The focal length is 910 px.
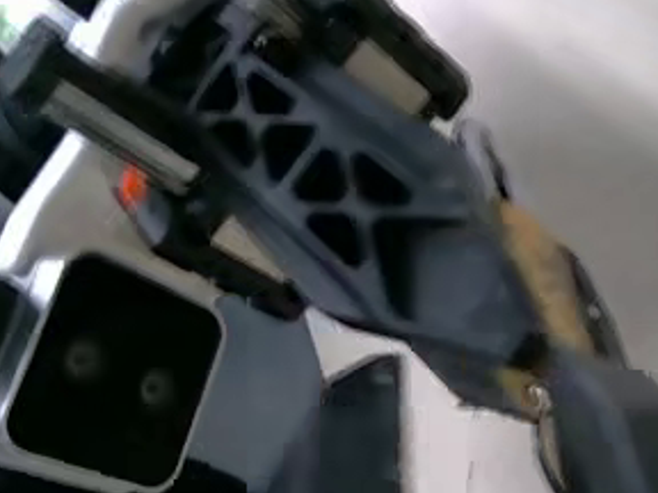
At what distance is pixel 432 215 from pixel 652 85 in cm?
15.4

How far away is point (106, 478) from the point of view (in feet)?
0.57

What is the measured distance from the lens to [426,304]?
4.44 inches

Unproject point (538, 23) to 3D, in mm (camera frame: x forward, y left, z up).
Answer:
(293, -68, 72)

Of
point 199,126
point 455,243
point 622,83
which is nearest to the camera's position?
point 455,243

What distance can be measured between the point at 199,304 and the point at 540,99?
0.14 metres

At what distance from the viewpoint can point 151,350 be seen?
0.590 ft

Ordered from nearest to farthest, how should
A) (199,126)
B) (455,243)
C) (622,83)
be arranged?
1. (455,243)
2. (199,126)
3. (622,83)

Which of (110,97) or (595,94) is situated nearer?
(110,97)

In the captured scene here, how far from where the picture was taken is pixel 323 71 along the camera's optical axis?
0.445ft

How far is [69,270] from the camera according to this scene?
0.17 metres

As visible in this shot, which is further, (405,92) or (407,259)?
(405,92)

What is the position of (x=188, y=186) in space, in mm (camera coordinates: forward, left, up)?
(147, 22, 10)

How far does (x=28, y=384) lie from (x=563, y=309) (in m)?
0.10

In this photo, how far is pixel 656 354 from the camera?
207mm

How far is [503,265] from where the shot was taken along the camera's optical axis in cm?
10.7

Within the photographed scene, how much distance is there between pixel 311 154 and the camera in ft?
0.42

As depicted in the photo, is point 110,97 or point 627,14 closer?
point 110,97

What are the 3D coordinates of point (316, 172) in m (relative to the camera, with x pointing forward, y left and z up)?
(0.130, 0.002, 0.010)

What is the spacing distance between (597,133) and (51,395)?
0.16 m

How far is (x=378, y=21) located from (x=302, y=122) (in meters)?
0.03

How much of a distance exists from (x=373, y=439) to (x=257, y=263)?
0.323ft

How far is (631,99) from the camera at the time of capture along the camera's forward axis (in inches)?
9.72
